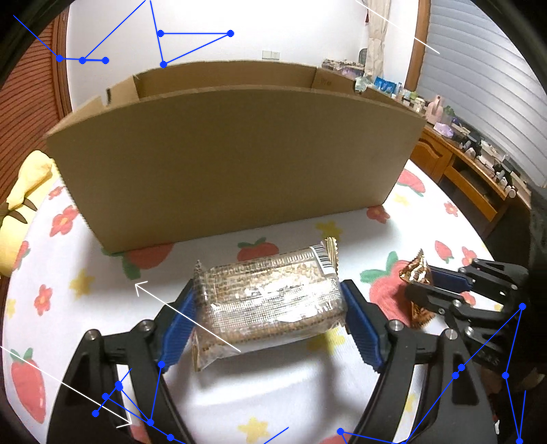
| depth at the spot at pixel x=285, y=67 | 10.2 inches |
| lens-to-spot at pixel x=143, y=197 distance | 4.4 inches |
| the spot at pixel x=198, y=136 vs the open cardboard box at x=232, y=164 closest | the spot at pixel x=198, y=136 |
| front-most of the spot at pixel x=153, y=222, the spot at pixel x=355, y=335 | the spot at pixel x=355, y=335 |
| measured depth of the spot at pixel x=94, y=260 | 5.5 inches |
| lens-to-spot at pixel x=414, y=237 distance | 8.0 inches |
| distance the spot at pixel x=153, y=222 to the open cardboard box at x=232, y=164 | 2.7 inches |
